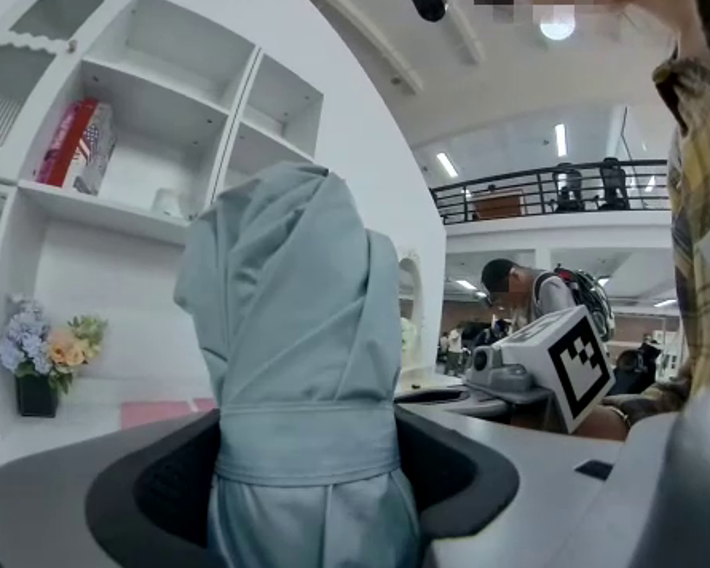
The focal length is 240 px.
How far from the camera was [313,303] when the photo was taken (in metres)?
0.094

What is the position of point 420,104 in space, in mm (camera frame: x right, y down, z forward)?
(1480, -3657, 4398)

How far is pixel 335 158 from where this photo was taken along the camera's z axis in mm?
1136

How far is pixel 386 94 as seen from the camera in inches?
173.04

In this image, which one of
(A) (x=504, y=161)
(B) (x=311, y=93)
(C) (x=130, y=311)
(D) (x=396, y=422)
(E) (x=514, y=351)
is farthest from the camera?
(A) (x=504, y=161)

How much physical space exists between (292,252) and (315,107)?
2.969 ft

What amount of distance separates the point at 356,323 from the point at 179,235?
22.88 inches

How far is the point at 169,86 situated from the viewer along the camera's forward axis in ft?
1.158

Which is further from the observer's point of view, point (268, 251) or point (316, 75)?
point (316, 75)

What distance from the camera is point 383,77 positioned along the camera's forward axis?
13.241 ft

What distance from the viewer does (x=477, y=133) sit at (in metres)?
4.159

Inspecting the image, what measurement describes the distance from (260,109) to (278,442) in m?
1.059

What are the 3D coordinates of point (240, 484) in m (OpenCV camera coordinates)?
(-0.040, 0.077, 0.068)

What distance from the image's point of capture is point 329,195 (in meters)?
0.108

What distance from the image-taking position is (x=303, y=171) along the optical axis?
0.353ft

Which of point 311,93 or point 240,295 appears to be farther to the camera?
point 311,93

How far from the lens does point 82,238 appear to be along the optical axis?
36.8cm

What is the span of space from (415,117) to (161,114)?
5.310 metres

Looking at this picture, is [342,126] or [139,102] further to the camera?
[342,126]

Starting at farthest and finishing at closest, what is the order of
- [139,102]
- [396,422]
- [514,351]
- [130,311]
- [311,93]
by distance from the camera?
1. [311,93]
2. [130,311]
3. [139,102]
4. [514,351]
5. [396,422]

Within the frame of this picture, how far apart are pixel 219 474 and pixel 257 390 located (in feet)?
0.139

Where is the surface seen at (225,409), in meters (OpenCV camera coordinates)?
(-0.051, 0.052, 0.082)
